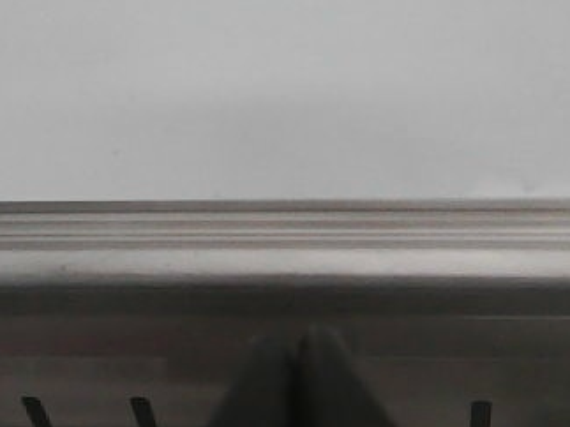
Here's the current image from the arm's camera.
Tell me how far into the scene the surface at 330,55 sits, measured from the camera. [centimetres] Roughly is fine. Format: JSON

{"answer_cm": 19}

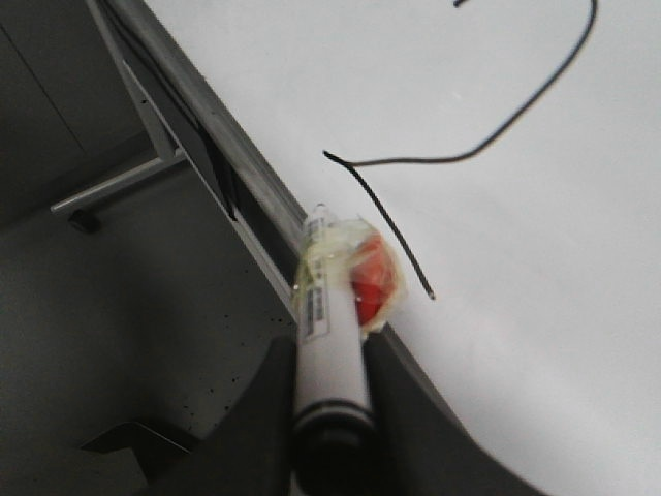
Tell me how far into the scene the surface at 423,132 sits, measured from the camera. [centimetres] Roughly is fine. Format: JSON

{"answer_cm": 23}

